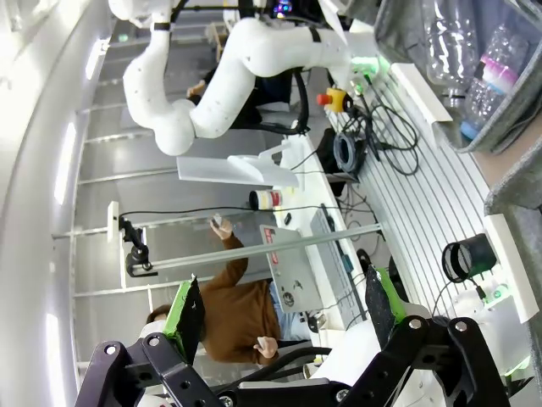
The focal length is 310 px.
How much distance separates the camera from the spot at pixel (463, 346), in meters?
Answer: Around 0.082 meters.
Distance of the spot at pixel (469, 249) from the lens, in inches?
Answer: I'd say 19.8 inches.
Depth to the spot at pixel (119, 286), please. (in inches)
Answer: 92.4 inches.
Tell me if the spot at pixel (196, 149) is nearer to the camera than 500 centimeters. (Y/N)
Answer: Y.
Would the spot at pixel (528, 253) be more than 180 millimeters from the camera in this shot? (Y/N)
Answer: Y.
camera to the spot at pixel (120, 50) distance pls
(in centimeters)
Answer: It's 379.9 centimeters away.
